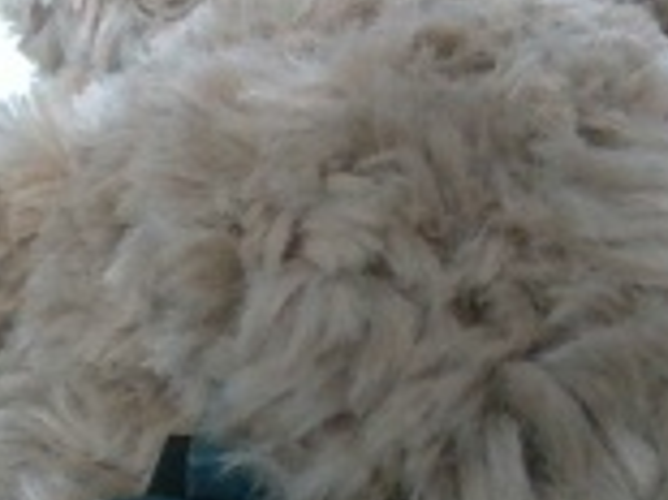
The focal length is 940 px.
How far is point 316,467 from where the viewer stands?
0.08 metres

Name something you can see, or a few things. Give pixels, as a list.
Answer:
- bear [437, 346]

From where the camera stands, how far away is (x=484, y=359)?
3.20 inches

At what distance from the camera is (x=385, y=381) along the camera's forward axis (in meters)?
0.08

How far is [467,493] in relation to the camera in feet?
0.25

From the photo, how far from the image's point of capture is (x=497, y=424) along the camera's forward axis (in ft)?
0.26

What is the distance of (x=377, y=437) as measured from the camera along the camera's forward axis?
7.9cm
